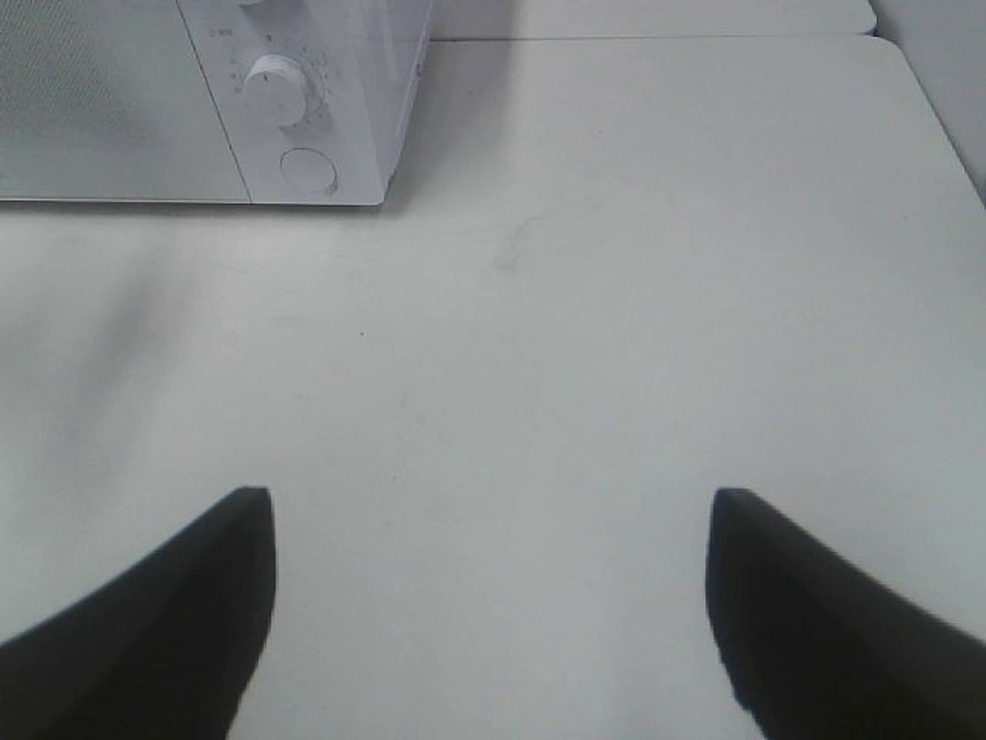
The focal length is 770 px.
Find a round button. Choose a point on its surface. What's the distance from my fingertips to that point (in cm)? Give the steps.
Where the fingertips would meet: pixel (494, 540), depth ~ 12.0 cm
Round button: pixel (310, 173), depth ~ 50.6 cm
Ahead = object depth - fingertip depth = 50.6 - 12.0 = 38.6 cm
Right of the fingertips ~ -12.0 cm
Down from the fingertips ~ -14.1 cm
Distance = sqrt(ahead**2 + right**2 + down**2) = sqrt(38.6**2 + (-12.0)**2 + (-14.1)**2) = 42.8 cm
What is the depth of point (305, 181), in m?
0.510
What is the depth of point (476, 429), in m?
0.419
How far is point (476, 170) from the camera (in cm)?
57.1
